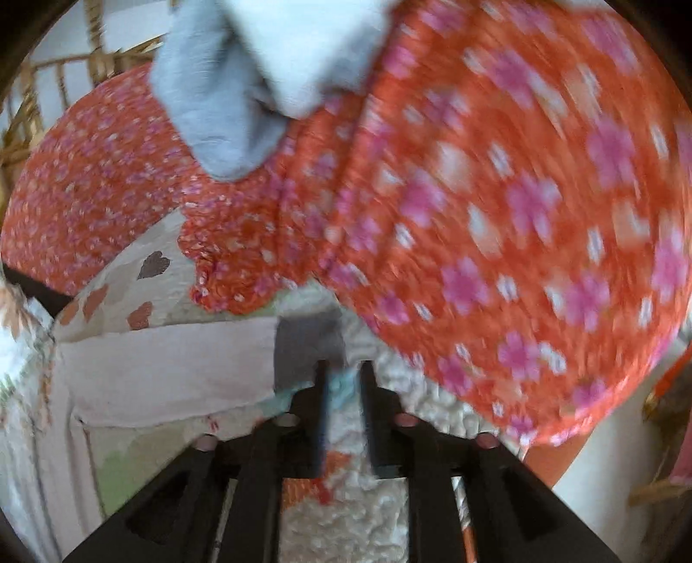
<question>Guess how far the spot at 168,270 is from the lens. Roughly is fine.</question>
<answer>41 centimetres</answer>
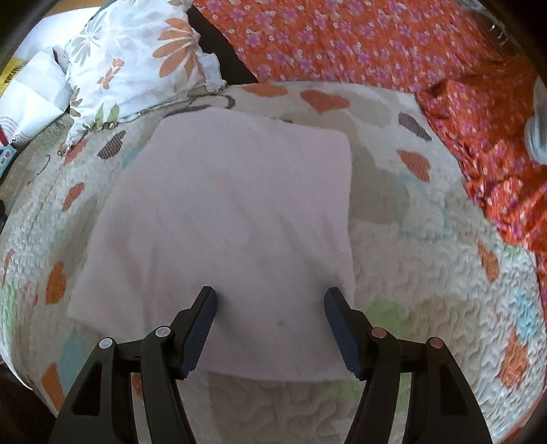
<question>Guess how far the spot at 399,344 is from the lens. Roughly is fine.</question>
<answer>6 centimetres</answer>
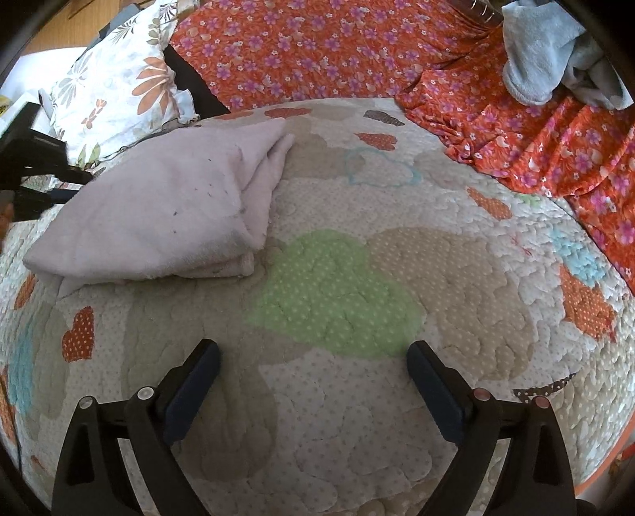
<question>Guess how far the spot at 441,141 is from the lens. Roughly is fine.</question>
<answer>31 centimetres</answer>
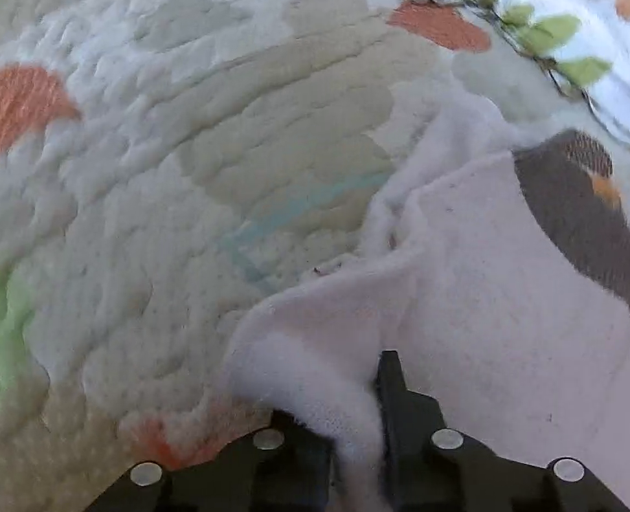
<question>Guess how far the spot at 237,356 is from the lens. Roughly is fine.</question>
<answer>10 centimetres</answer>
